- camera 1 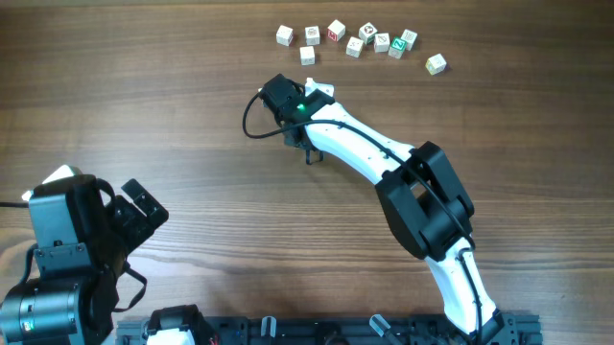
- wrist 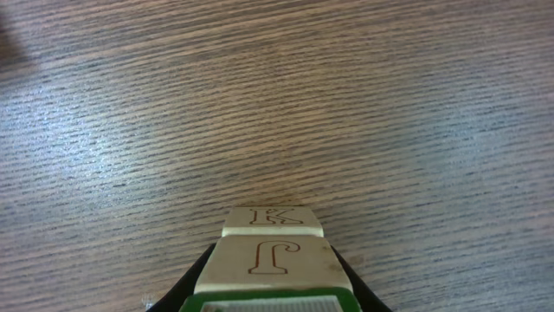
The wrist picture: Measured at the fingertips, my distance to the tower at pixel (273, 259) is 24 mm.
